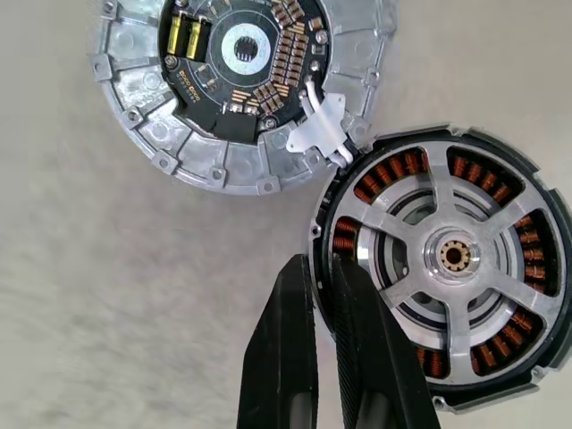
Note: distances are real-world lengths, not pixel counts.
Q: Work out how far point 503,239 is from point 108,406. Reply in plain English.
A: It's about 6.4 in.
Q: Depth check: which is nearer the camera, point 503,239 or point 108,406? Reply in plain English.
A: Going with point 503,239.
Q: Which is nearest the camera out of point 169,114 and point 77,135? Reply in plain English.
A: Looks like point 169,114.
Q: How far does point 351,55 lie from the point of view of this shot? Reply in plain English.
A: It's about 4.1 in away.
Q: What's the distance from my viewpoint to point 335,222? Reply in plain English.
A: 3.9 in or so.
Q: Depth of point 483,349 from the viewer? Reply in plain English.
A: Close to 3.7 in.
